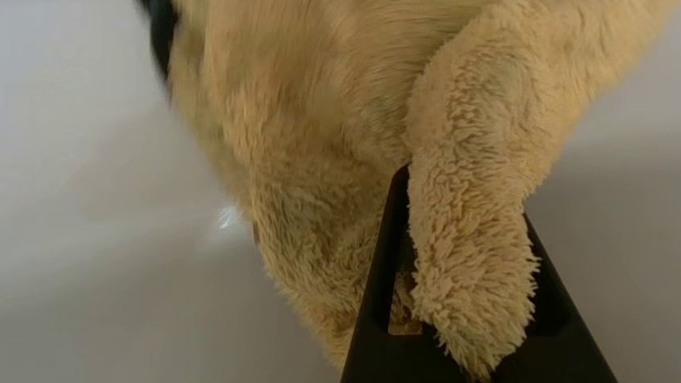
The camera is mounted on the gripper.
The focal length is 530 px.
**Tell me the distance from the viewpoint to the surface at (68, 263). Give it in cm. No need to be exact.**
19 cm, roughly.

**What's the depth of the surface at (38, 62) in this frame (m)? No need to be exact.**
0.17 m, roughly.

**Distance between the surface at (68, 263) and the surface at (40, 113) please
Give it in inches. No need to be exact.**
About 2 in apart.

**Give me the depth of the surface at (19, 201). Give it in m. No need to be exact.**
It's about 0.18 m away.

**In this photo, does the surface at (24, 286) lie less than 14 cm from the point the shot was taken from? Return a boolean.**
False

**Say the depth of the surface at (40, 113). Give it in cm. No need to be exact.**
18 cm, roughly.

